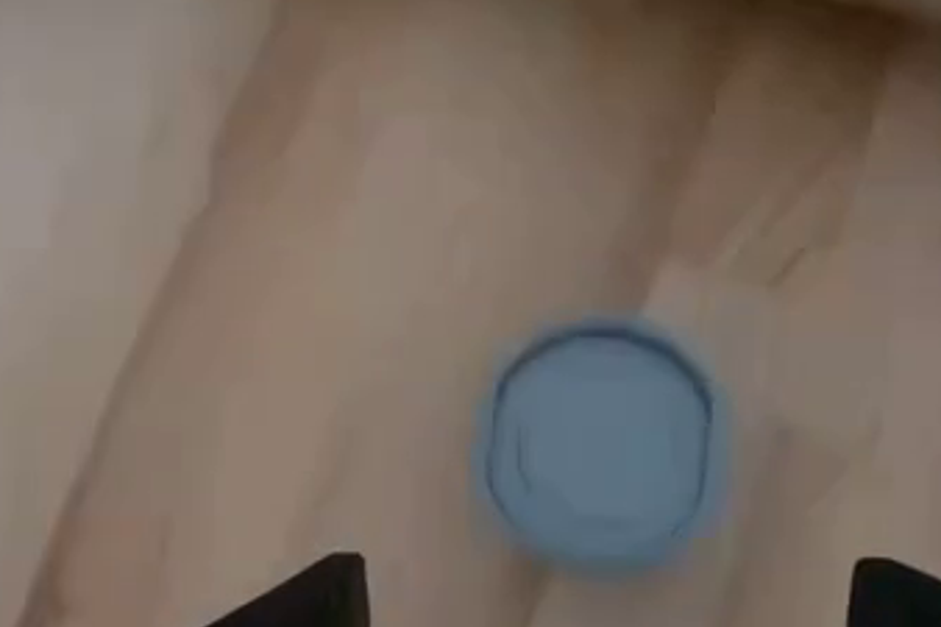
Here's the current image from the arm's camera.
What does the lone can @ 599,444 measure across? 6.1 cm.
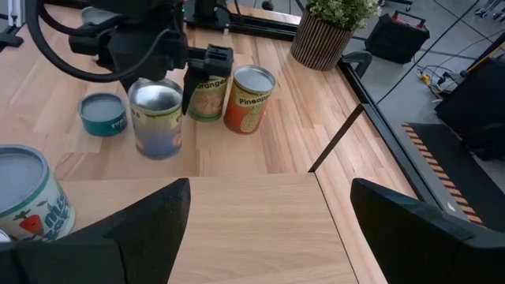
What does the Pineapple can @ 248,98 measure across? 6.1 cm.
